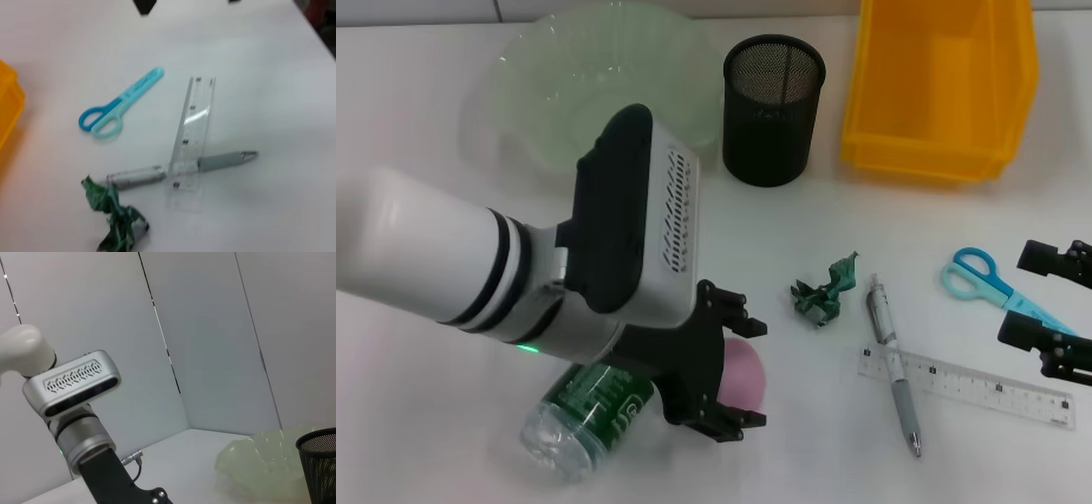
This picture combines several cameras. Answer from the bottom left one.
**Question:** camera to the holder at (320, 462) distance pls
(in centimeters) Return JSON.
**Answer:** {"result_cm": 37.0}

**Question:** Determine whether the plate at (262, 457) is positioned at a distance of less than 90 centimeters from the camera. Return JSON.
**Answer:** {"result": true}

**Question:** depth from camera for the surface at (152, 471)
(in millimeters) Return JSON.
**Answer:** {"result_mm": 787}

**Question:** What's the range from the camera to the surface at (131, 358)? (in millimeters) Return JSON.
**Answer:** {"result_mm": 1010}

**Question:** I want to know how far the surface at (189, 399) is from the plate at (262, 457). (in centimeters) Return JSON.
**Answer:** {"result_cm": 43.2}

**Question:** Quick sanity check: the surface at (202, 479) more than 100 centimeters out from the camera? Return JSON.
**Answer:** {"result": false}

